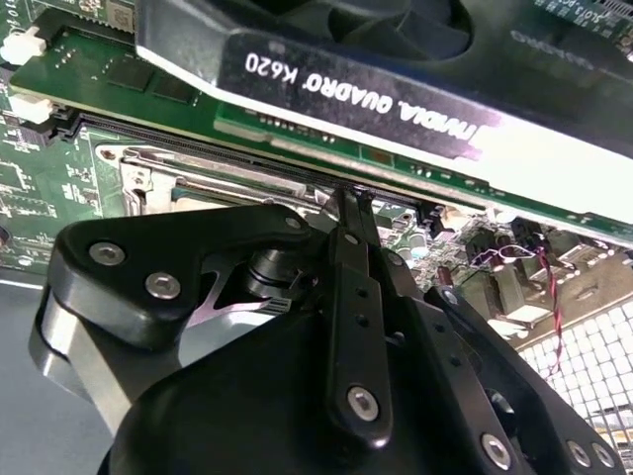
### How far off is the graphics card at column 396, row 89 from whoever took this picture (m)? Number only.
0.049

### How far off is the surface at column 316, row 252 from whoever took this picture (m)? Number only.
0.117

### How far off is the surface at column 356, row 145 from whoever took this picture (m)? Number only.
0.057

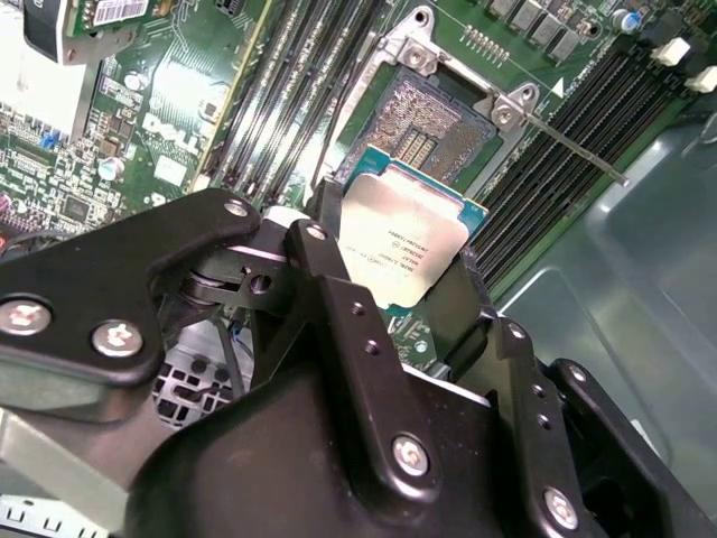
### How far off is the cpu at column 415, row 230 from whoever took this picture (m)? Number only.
0.143

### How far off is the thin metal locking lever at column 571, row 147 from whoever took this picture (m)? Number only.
0.201

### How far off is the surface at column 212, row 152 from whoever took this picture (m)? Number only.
0.201

